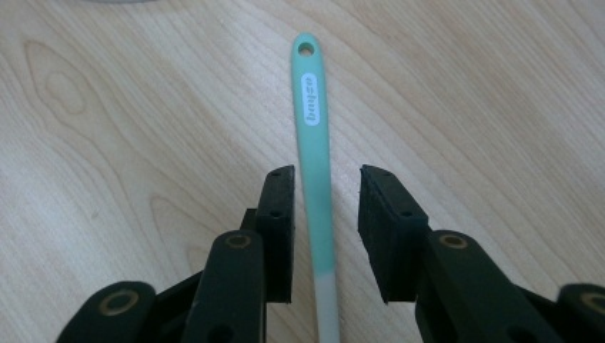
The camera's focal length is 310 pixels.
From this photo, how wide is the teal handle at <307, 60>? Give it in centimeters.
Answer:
1.4
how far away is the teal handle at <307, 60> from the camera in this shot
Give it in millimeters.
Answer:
145
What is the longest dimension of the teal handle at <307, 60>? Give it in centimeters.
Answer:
11.1
